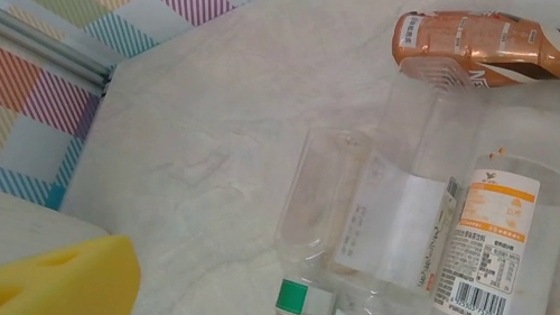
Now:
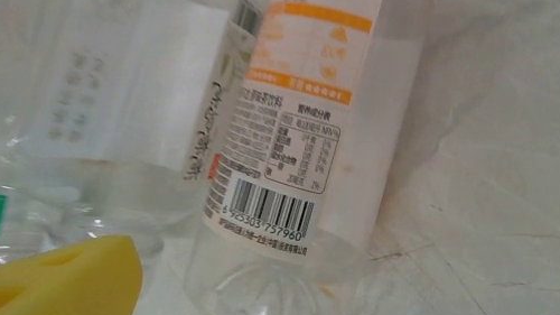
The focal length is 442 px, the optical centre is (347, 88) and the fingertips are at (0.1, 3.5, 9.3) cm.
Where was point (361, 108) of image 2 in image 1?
[531, 245]
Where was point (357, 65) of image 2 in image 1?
[528, 220]
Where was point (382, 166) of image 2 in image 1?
[545, 283]
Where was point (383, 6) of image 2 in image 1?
[541, 187]
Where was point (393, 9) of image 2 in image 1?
[547, 189]
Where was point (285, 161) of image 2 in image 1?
[488, 273]
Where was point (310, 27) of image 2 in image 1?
[499, 197]
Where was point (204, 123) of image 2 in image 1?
[429, 251]
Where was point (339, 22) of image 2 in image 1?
[516, 196]
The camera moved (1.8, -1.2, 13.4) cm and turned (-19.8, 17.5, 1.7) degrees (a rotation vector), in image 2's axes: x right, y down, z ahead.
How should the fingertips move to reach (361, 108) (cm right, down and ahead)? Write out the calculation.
Same point in image 1: (531, 245)
Lens distortion: small
Without the rotation = (531, 245) rotated by (19.8, -17.5, -1.7) degrees = (382, 77)
Shift in y = 77 - 108 = -31 px
Pixels from centre = 77 - 88 = -11 px
Depth = (focal length * move down - pixels from centre * move ahead) / shift = (442 * (-1.2) - (-11) * 13.4) / (-31) = (-530.4 - (-147.4)) / (-31) = -383 / (-31) = 12.4 cm
Right of the camera = (x - centre x) * depth / focal length = (361 - 347) * 12.4 / 442 = 0.4 cm
Down from the camera = (y - centre y) * depth / focal length = (108 - 88) * 12.4 / 442 = 0.6 cm
Offset = (right, down, depth) - fingertips = (0.4, 0.6, 12.4) - (0.1, 3.5, 9.3) = (0.3, -2.9, 3.1) cm
Between the fingers? no
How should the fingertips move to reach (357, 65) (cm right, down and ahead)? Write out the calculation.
Same point in image 1: (528, 220)
Lens distortion: small, but the parallax is too slight for a reliable depth
Depth ~ 12.9 cm
Right of the camera = (x - centre x) * depth / focal length = (357 - 347) * 12.9 / 442 = 0.3 cm
Down from the camera = (y - centre y) * depth / focal length = (65 - 88) * 12.9 / 442 = -0.7 cm
Offset = (right, down, depth) - fingertips = (0.3, -0.7, 12.9) - (0.1, 3.5, 9.3) = (0.2, -4.2, 3.6) cm
Between the fingers? no
